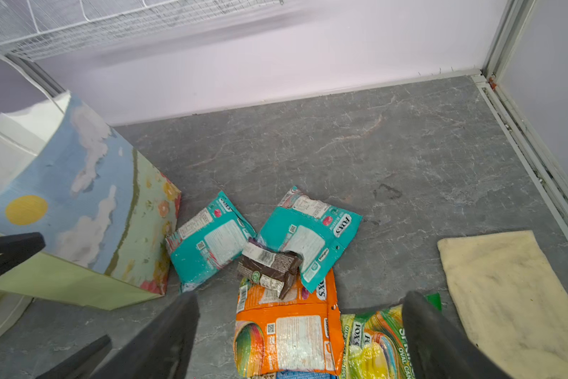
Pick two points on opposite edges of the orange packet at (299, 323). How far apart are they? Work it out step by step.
Real size ≈ 14.6 cm
Edges: (236, 325), (340, 322)
Apparent size = √((340 − 236)² + (325 − 322)²) = 104 px
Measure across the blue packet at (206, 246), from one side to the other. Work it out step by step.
Real size ≈ 10.7 cm
Edges: (186, 222), (223, 266)
Apparent size = √((223 − 186)² + (266 − 222)²) = 57 px
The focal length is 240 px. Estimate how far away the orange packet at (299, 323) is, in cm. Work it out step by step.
Distance from the camera = focal length × real size / apparent size = 240 × 14.6 / 104 = 33.7 cm
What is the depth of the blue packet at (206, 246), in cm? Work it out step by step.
Distance from the camera = focal length × real size / apparent size = 240 × 10.7 / 57 = 45.1 cm
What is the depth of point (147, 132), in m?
0.728
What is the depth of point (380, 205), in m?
0.434
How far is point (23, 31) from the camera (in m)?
0.542
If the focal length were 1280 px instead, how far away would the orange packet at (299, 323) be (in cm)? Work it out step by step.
Distance from the camera = focal length × real size / apparent size = 1280 × 14.6 / 104 = 179.7 cm
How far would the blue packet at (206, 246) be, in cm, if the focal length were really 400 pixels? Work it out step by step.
Distance from the camera = focal length × real size / apparent size = 400 × 10.7 / 57 = 75.1 cm
